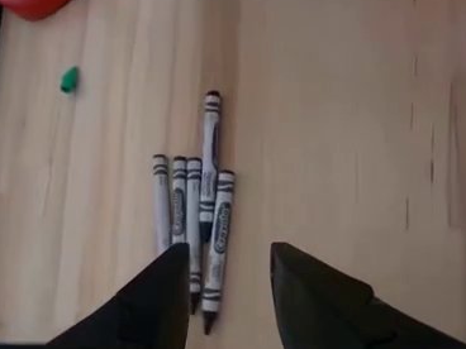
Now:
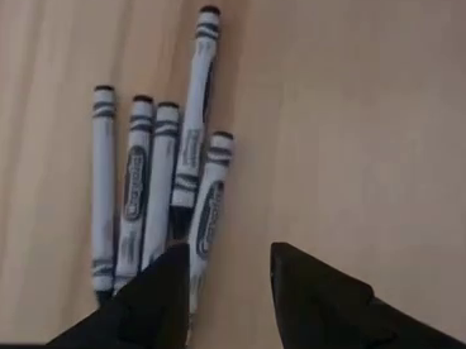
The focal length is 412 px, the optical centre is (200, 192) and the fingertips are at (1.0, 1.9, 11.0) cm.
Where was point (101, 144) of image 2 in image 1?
[158, 190]
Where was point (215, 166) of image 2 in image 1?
[222, 193]
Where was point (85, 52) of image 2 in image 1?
[148, 136]
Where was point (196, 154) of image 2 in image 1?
[211, 187]
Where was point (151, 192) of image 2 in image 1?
[187, 215]
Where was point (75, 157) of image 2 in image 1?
[148, 201]
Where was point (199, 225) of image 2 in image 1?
[215, 232]
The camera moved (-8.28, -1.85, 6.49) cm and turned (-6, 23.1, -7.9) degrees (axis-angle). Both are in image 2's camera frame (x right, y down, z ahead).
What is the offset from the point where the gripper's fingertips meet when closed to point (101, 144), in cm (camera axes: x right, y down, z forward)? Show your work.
Same point in image 1: (158, 190)
Lens distortion: small
Without the rotation = (158, 190) rotated by (6, -23.1, 7.9) degrees = (-24, 124)
Disparity in x = -24 − 101 = -125 px
Pixels from centre = -24 − 200 = -224 px
Depth = (focal length × move right − pixels from centre × move ahead) / disparity = (412 × (-8.28) − (-224) × 6.49) / (-125) = (-3411.36 − (-1453.76)) / (-125) = -1957.6 / (-125) = 15.7 cm
Right of the camera = (x − centre x) × depth / focal length = (101 − 200) × 15.7 / 412 = -3.8 cm
Down from the camera = (y − centre y) × depth / focal length = (144 − 192) × 15.7 / 412 = -1.8 cm
Offset = (right, down, depth) − fingertips = (-3.8, -1.8, 15.7) − (1.0, 1.9, 11.0) = (-4.8, -3.7, 4.7) cm
If I closed now, would that point be between the fingertips? no
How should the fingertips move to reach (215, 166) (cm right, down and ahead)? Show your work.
Same point in image 1: (222, 193)
Lens distortion: small
Without the rotation = (222, 193) rotated by (6, -23.1, 7.9) degrees = (53, 139)
Disparity in x = 53 − 215 = -162 px
Pixels from centre = 53 − 200 = -147 px
Depth = (focal length × move right − pixels from centre × move ahead) / disparity = (412 × (-8.28) − (-147) × 6.49) / (-162) = (-3411.36 − (-954.03)) / (-162) = -2457.33 / (-162) = 15.2 cm
Right of the camera = (x − centre x) × depth / focal length = (215 − 200) × 15.2 / 412 = 0.6 cm
Down from the camera = (y − centre y) × depth / focal length = (166 − 192) × 15.2 / 412 = -1.0 cm
Offset = (right, down, depth) − fingertips = (0.6, -1.0, 15.2) − (1.0, 1.9, 11.0) = (-0.4, -2.9, 4.2) cm
If I closed now, would that point be between the fingertips? no
